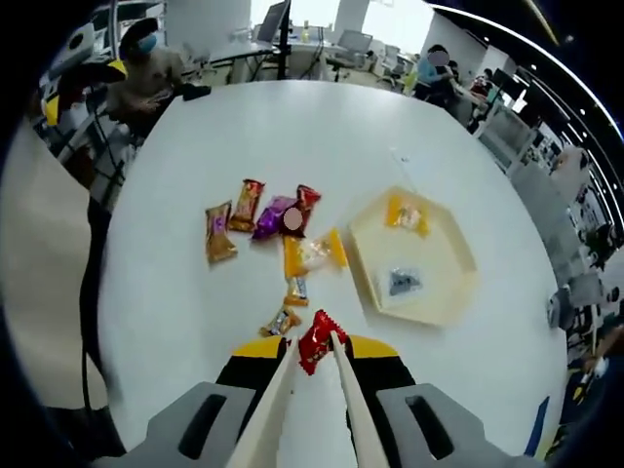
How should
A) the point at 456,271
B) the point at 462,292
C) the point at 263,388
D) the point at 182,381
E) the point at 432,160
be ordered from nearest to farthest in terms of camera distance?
the point at 263,388
the point at 182,381
the point at 462,292
the point at 456,271
the point at 432,160

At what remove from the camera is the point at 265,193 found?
0.294 metres

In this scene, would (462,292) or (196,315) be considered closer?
(196,315)

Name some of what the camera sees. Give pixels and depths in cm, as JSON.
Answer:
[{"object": "white table", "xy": [195, 156], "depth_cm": 31.9}, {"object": "pale hexagonal tray", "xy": [458, 292], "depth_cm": 24.5}, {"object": "red candy", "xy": [316, 341], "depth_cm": 13.3}]

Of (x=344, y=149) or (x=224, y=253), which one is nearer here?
(x=224, y=253)

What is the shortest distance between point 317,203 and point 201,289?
0.197 metres

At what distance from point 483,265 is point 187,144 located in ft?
2.077

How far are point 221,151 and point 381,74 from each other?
14.981ft

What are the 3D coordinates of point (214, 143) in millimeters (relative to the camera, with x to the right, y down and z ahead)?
(-200, -191, 341)

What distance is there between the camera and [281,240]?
261mm

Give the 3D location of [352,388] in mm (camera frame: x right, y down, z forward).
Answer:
(12, 49, 55)

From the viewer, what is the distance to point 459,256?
27.2 centimetres

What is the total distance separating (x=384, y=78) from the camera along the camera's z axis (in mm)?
3116

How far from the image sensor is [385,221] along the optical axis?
289mm

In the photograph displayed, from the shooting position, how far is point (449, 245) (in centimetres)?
28.6

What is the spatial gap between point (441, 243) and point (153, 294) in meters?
0.422

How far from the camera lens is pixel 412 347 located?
0.215 meters

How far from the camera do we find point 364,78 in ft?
9.875
